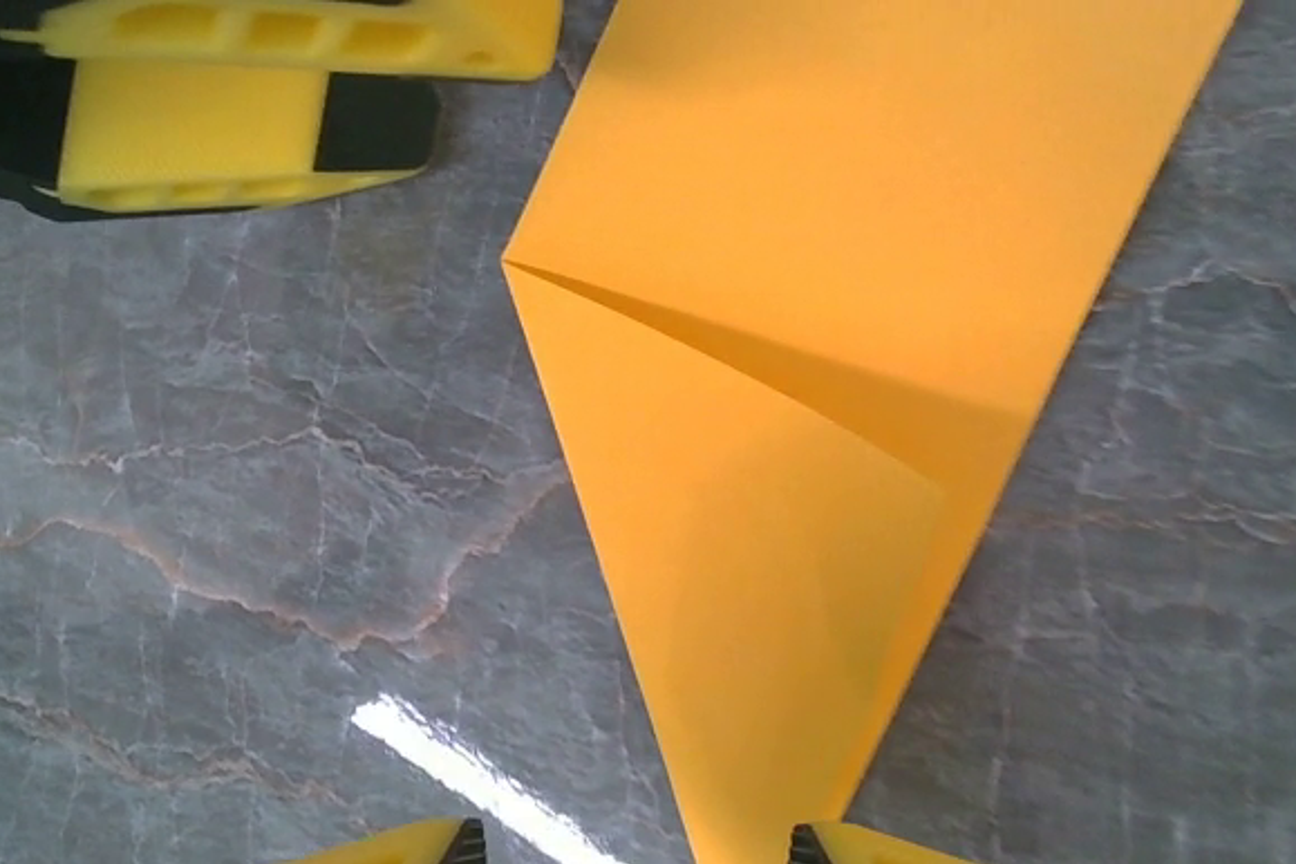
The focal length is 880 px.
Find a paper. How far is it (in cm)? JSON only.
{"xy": [822, 229], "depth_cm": 14.8}
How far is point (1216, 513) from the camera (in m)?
0.13
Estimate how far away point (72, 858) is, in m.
0.18
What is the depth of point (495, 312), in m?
0.16
